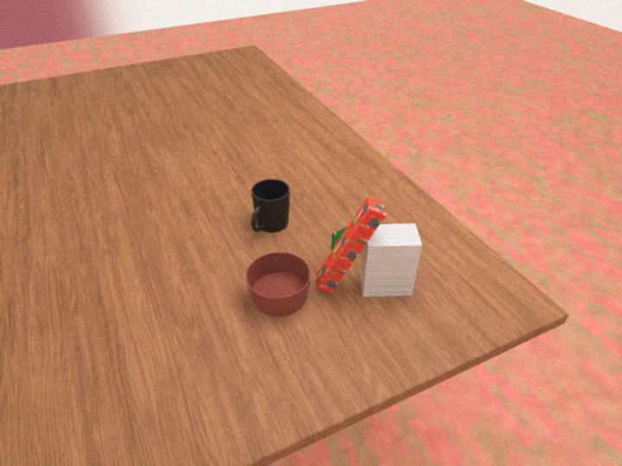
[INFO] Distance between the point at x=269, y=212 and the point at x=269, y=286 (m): 0.183
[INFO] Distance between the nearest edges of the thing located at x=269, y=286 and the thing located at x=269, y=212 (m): 0.107
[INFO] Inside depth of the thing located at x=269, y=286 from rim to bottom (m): 0.052
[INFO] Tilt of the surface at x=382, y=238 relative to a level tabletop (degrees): 0
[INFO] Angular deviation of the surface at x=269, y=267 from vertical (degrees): 7
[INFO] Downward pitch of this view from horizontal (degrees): 40
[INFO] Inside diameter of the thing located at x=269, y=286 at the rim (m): 0.123
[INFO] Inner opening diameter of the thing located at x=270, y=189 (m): 0.081
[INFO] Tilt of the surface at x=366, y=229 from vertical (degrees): 0
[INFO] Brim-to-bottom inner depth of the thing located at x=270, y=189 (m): 0.091
